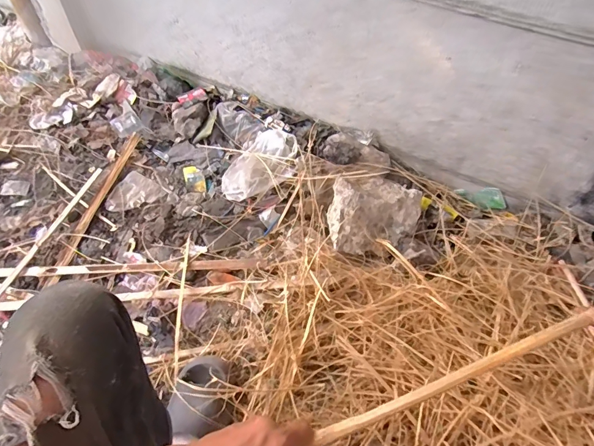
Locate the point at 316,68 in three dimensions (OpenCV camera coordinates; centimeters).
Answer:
(4.9, -39.9, 99.7)

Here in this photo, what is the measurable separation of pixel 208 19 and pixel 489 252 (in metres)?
0.95

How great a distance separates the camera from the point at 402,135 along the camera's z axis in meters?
1.03

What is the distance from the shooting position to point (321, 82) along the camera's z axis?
1021 millimetres

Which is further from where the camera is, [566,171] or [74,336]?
[566,171]

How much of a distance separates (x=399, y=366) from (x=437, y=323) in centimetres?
12.4

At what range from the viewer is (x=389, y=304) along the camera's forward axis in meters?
0.85

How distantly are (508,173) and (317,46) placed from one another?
1.819 feet

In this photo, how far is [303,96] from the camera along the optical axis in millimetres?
1078

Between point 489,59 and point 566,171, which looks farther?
point 566,171

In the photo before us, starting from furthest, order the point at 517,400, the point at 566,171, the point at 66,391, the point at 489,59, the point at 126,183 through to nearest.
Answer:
1. the point at 126,183
2. the point at 566,171
3. the point at 489,59
4. the point at 517,400
5. the point at 66,391

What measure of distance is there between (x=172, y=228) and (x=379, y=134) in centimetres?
60.6

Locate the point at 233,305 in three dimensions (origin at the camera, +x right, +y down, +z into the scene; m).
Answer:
(-0.145, 0.185, 0.857)

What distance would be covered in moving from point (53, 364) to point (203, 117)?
3.103ft

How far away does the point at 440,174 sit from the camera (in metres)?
1.05

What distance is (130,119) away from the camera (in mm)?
1175

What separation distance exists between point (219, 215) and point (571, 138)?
80.5 cm

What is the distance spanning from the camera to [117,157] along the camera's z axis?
3.559 ft

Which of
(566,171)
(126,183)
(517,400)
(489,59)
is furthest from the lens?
(126,183)

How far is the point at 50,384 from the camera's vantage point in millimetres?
339

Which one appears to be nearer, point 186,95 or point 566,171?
point 566,171

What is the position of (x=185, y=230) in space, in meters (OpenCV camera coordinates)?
(-0.285, 0.019, 0.962)

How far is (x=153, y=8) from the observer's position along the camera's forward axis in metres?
1.11
